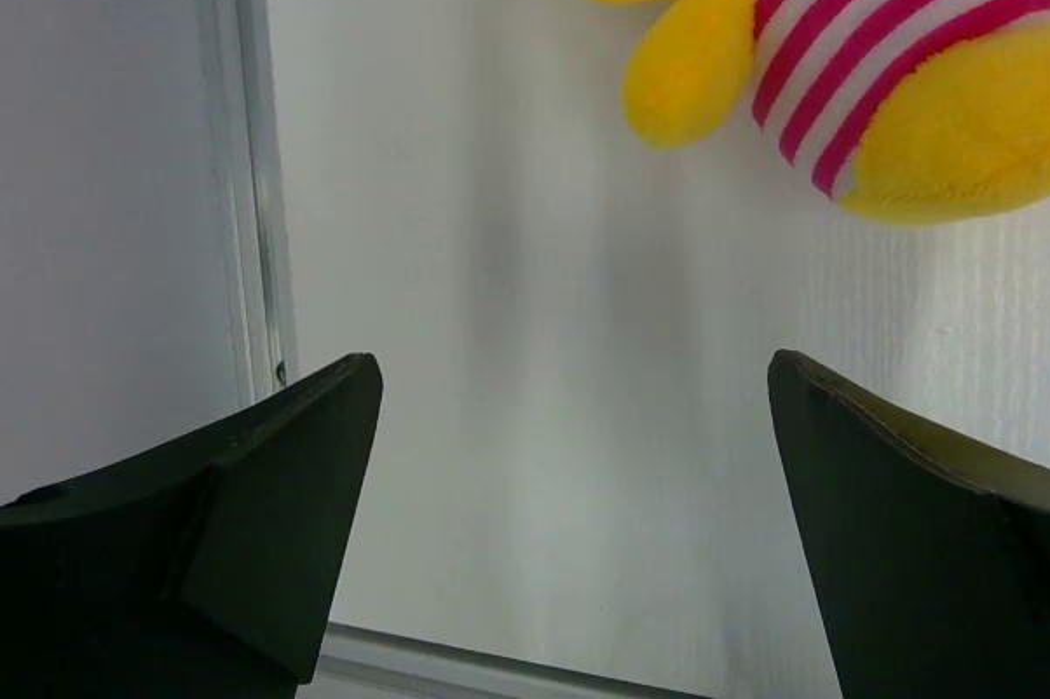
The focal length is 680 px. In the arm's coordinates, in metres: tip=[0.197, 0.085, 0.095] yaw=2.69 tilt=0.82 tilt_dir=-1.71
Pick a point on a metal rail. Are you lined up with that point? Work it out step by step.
Metal rail: pixel (236, 175)
Going straight down, the gripper lands at: (651, 316)
Gap right in the image ≈ -0.186 m
Gap up in the image ≈ 0.051 m
Image right, in the arm's axes = (cos(yaw), sin(yaw)) = (cos(2.69), sin(2.69)) = (-0.900, 0.436)
Image up, in the arm's axes = (-sin(yaw), cos(yaw)) = (-0.436, -0.900)
Move = gap right · image right + gap up · image up = -0.186 · (-0.900, 0.436) + 0.051 · (-0.436, -0.900) = (0.145, -0.127) m
Target = tip + move = (0.197, 0.085) + (0.145, -0.127) = (0.342, -0.042) m
Distance to move = √(0.145² + (-0.127)²) = 0.193 m
Lined up (within 0.02 m)? 0.193 ≥ 0.02, so no
